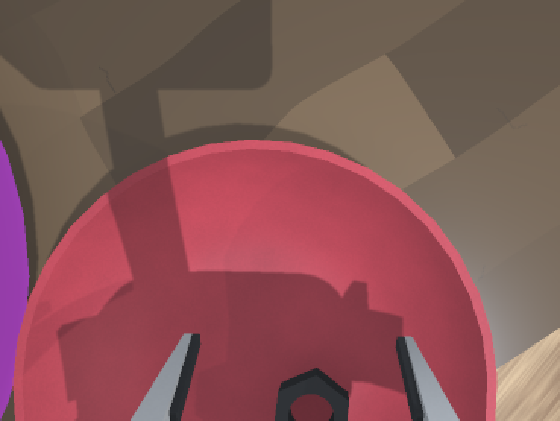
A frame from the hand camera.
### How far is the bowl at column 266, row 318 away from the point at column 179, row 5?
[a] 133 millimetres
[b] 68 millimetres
a

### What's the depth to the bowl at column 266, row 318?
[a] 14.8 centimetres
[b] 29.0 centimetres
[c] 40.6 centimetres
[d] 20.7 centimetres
d

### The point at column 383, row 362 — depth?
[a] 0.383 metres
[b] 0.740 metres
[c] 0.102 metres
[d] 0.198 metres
d

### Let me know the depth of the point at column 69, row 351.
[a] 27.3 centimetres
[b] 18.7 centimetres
b

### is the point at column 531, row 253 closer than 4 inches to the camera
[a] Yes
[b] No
b

